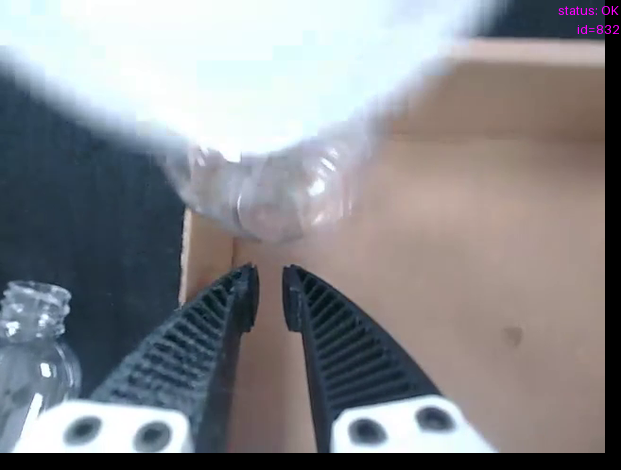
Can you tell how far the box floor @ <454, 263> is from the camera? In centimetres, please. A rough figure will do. about 15 centimeters
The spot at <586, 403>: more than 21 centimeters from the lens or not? no
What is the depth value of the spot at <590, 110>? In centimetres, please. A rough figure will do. about 13 centimeters
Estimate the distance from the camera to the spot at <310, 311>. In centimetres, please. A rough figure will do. about 11 centimeters
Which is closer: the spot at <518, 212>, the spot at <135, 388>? the spot at <135, 388>
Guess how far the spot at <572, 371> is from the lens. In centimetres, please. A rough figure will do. about 15 centimeters
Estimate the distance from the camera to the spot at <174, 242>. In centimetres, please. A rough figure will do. about 15 centimeters
